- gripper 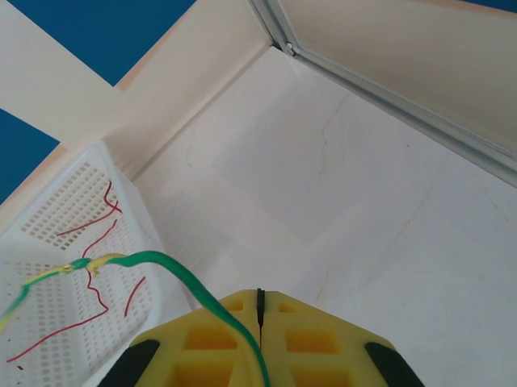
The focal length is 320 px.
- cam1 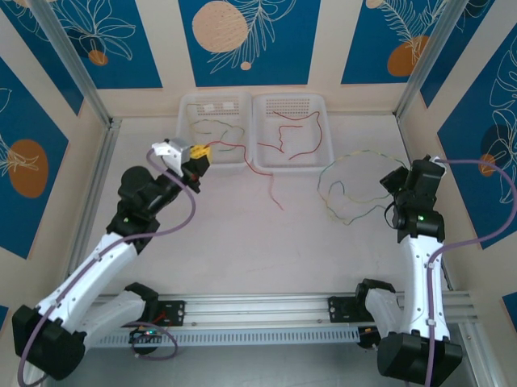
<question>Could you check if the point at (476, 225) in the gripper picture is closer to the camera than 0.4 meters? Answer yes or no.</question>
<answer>yes</answer>
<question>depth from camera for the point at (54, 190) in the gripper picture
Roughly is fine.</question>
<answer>around 0.51 meters</answer>
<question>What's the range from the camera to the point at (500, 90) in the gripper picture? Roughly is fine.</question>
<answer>around 0.28 meters</answer>
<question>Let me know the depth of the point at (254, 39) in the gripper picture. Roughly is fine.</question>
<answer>around 0.57 meters</answer>
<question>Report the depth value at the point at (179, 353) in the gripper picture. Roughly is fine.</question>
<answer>around 0.06 meters</answer>
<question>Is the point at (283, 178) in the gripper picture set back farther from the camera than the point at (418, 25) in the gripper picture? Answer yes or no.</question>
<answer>yes</answer>
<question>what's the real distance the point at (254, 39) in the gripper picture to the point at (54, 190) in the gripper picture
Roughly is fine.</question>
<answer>around 0.43 meters</answer>
